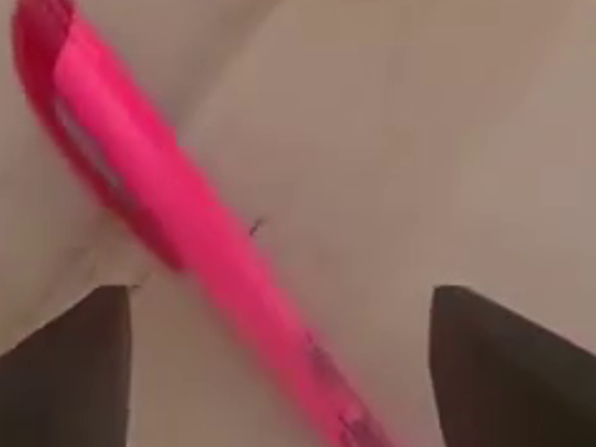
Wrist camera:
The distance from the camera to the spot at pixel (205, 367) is 14 centimeters.
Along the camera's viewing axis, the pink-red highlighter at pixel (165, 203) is 13 centimeters out.
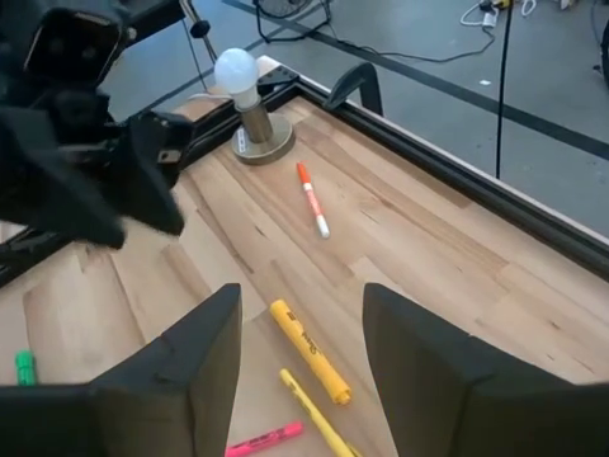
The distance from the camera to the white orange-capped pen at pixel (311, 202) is 52 centimeters.
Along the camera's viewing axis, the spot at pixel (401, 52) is 228 centimeters out.
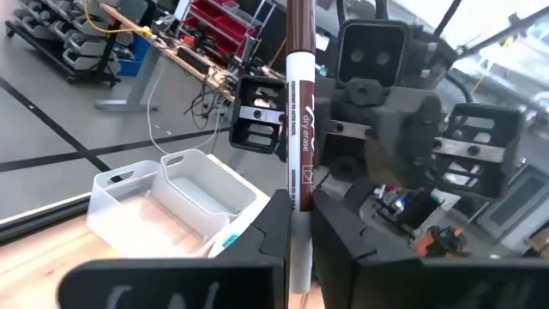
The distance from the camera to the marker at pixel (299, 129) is 10 centimeters.
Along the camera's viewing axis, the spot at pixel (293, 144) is 10 centimeters out.
